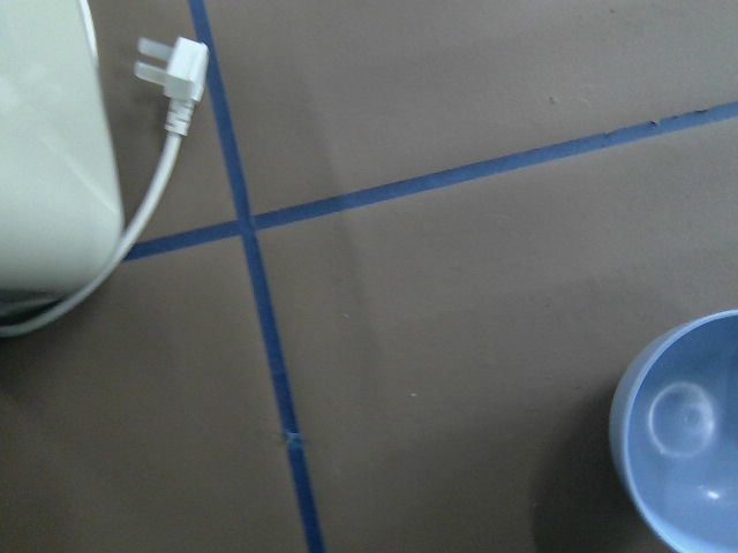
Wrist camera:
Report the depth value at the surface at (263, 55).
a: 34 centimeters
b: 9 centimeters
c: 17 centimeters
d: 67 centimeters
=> a
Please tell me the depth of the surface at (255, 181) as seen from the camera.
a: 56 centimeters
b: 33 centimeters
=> b
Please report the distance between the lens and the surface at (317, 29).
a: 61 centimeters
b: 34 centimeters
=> b
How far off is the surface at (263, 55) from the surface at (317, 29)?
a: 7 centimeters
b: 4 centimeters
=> b
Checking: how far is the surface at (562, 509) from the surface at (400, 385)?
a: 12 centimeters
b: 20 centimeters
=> a
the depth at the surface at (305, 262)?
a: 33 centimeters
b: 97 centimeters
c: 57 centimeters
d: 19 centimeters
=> a
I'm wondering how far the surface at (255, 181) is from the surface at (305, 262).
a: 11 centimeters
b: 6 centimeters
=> b
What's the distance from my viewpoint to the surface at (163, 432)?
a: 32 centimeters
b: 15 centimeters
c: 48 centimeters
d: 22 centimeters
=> a
